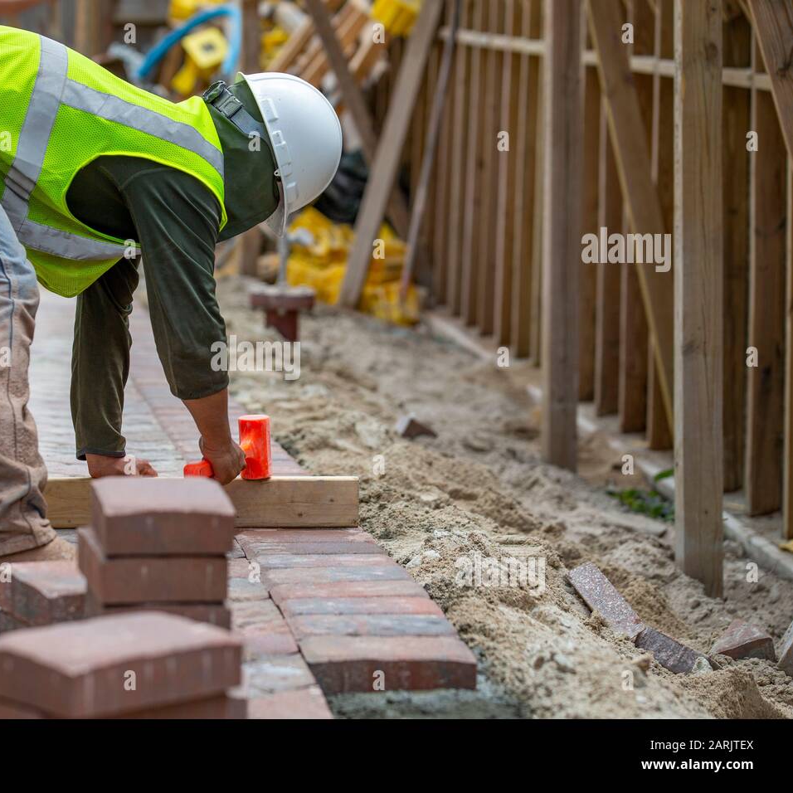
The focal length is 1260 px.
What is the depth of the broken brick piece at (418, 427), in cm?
595.7
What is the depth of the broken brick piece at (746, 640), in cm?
363.9
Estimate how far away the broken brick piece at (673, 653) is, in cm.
328.3
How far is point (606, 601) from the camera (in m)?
3.48
